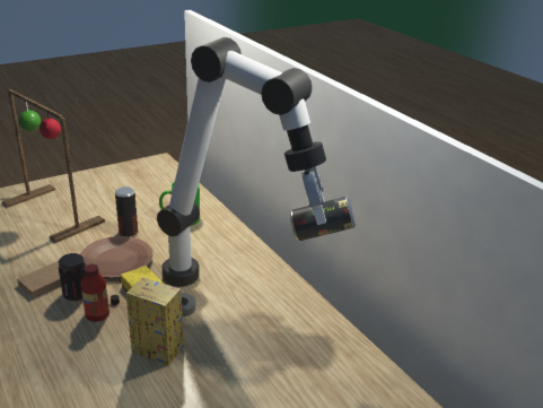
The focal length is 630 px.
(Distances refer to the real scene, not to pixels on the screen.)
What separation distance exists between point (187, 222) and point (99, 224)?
1.396 feet

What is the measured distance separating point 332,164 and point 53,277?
731mm

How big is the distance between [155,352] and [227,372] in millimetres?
157

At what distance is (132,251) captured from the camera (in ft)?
5.458

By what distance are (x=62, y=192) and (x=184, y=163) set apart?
2.361ft

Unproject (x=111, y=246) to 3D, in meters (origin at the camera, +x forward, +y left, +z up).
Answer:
(1.673, 0.428, -0.114)

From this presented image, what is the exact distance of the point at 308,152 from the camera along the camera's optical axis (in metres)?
1.218

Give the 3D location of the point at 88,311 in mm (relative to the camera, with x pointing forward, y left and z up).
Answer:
(1406, 412, -241)

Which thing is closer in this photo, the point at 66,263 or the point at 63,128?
the point at 66,263

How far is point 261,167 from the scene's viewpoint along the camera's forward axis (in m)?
1.837

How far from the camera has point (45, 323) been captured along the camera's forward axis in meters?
1.405

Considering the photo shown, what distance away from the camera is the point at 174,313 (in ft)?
4.184

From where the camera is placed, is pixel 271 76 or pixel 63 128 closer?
pixel 271 76

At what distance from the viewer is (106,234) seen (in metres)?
1.738

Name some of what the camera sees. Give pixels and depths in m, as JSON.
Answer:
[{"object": "plate", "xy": [117, 254], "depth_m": 1.647}, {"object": "box", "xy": [155, 320], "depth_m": 1.260}, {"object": "can", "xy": [127, 211], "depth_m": 1.686}]

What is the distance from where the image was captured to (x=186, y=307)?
56.91 inches

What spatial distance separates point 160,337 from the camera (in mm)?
1276
